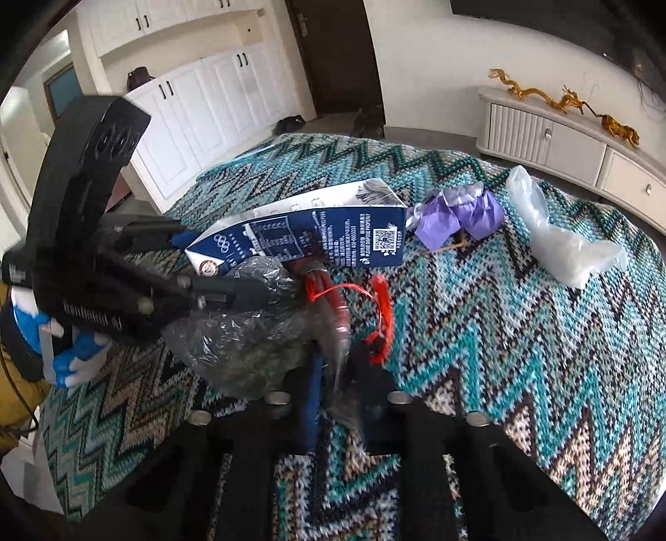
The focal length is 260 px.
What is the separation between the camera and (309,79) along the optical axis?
6.114 ft

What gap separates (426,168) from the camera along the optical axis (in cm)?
21.7

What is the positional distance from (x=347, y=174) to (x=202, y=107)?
6.206 feet

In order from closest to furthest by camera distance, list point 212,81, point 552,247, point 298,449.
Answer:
point 298,449
point 552,247
point 212,81

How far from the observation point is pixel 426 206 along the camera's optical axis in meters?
0.146

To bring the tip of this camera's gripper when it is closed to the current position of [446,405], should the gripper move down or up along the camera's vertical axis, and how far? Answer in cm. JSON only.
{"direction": "down", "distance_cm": 1.9}

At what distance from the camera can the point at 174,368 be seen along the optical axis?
137mm

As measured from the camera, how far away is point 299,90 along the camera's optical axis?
74.64 inches

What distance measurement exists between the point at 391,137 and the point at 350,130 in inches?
18.93

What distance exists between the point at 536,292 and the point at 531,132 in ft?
3.610

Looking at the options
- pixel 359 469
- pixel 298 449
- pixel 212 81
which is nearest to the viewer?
pixel 298 449

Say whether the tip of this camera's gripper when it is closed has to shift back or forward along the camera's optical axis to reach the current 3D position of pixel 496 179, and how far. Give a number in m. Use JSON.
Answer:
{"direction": "forward", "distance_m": 0.060}

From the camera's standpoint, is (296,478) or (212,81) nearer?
(296,478)

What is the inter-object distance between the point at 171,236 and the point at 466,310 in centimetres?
19.8

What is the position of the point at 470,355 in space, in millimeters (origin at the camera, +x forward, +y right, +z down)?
(112, 66, 36)

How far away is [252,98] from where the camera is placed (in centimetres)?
165.5

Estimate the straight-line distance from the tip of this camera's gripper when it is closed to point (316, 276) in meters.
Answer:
0.042

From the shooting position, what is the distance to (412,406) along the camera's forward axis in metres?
0.073

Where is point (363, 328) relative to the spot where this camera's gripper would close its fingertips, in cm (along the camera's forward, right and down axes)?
(0.5, 1.2, -1.3)

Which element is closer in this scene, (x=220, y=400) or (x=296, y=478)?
(x=296, y=478)

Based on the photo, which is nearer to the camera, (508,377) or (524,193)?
(508,377)

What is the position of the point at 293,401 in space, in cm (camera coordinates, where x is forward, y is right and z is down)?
(7.6, -1.4, 3.8)

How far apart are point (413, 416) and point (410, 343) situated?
0.190 ft

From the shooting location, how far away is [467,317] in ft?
0.408

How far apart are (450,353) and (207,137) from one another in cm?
206.2

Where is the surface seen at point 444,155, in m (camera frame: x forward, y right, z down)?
(0.220, 0.106, -0.129)

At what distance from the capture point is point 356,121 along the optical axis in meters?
1.509
